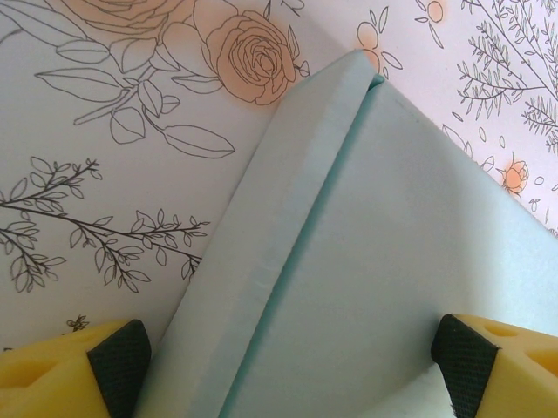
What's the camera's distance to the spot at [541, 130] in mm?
Roughly 175 mm.
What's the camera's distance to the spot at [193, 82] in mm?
Roughly 95 mm.
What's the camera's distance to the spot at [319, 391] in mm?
Roughly 79 mm.
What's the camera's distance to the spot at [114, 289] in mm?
Roughly 91 mm.
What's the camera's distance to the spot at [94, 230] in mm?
Roughly 87 mm.
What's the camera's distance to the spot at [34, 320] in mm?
Roughly 83 mm.
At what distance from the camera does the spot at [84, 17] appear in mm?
It's about 81 mm away.
